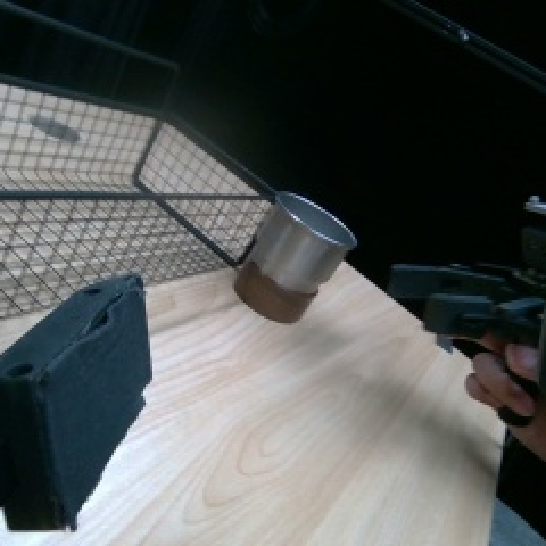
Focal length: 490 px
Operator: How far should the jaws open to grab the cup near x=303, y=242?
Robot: approximately 0.064 m
